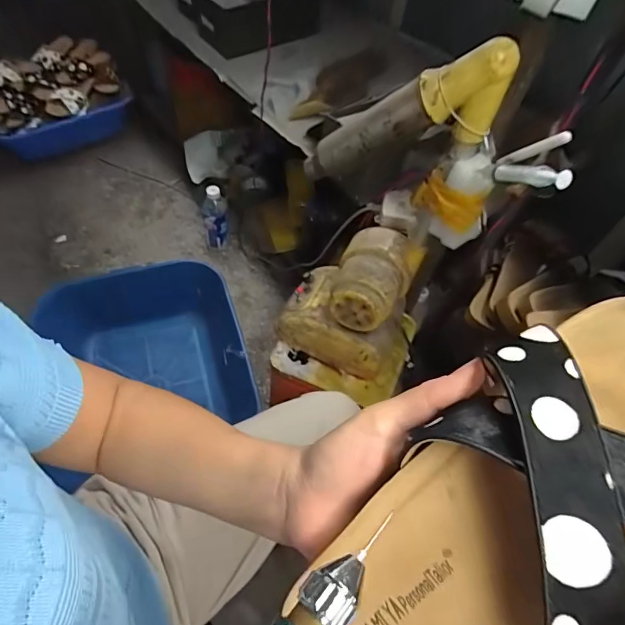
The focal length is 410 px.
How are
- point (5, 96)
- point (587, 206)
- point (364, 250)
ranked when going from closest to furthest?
point (364, 250), point (587, 206), point (5, 96)

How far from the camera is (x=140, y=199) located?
4.885 ft

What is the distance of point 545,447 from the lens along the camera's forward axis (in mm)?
172

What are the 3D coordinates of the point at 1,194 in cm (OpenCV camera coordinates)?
(-123.5, -46.3, 152.5)

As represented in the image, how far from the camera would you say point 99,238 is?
4.746 feet

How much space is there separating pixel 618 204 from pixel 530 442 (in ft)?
3.58

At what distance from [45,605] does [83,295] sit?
111.7 centimetres

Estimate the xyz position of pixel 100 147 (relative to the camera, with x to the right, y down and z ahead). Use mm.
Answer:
(-865, -656, 1629)

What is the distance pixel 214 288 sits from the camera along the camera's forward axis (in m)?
1.16

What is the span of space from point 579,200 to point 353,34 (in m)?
0.74

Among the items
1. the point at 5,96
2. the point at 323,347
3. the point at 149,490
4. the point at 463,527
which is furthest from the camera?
the point at 5,96

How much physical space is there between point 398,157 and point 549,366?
722 mm

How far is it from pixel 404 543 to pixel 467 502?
1.36 inches

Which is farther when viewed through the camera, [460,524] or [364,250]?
[364,250]

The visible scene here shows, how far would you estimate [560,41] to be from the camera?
0.55 metres

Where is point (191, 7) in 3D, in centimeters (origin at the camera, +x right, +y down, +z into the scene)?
(-35.8, -86.2, 122.6)

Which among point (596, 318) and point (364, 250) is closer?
point (596, 318)

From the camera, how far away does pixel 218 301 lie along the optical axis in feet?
3.85

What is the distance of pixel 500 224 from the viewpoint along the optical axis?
2.555 feet

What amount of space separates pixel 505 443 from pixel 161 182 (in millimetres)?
1708

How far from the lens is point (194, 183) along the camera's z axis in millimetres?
1575

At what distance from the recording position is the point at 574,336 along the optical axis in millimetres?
220

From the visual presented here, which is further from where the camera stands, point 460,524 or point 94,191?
point 94,191
